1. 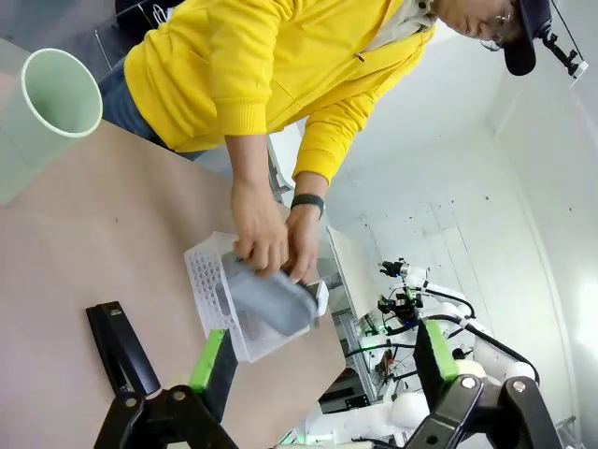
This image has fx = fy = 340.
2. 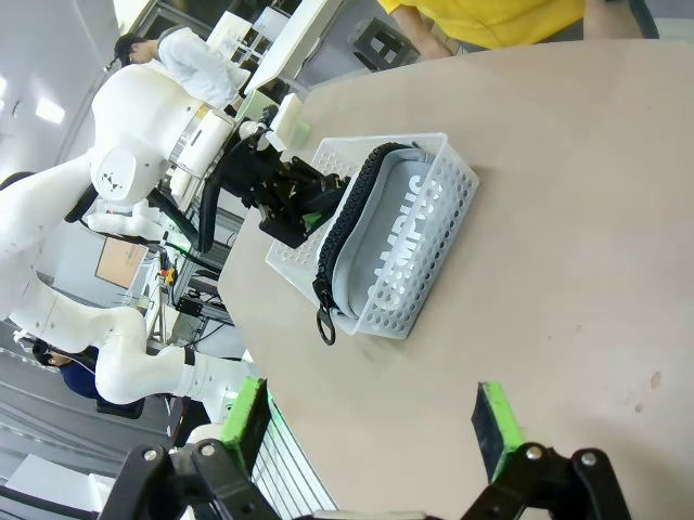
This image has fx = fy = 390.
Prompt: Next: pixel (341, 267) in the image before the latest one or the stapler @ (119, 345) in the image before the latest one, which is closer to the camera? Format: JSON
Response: {"answer": "stapler @ (119, 345) in the image before the latest one"}

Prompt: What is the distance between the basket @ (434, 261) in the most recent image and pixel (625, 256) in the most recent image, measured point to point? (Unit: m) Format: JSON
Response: {"answer_m": 0.193}

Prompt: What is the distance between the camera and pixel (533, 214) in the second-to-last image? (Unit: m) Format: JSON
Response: {"answer_m": 2.964}

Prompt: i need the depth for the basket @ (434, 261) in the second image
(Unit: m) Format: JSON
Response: {"answer_m": 0.396}

